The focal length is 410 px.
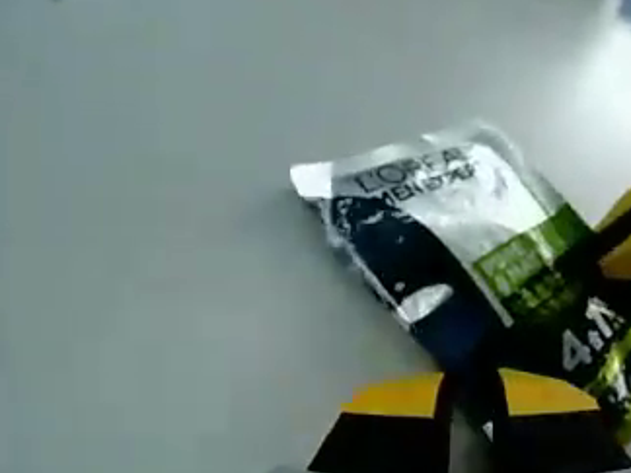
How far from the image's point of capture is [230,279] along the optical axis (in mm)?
131

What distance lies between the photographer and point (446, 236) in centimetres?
14.9

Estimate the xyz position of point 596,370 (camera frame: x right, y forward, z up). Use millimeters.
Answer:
(99, 121, -54)

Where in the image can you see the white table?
[86,164]

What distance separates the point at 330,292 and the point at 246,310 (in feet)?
0.092

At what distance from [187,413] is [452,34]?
27.2 centimetres

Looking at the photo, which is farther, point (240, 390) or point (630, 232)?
point (630, 232)

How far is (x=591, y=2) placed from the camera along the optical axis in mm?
448

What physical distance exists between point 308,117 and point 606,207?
0.534 ft

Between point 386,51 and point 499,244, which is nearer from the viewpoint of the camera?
point 499,244

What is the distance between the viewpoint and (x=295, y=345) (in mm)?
122

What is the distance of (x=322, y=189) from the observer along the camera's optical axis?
0.504ft

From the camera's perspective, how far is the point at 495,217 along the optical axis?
0.519 ft

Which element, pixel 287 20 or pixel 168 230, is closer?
pixel 168 230

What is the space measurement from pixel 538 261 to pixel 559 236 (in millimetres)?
22

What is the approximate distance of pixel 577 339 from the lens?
5.04 inches

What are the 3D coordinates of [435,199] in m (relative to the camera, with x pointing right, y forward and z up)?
(0.048, 0.159, 0.015)

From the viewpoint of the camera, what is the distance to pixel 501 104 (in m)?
0.213
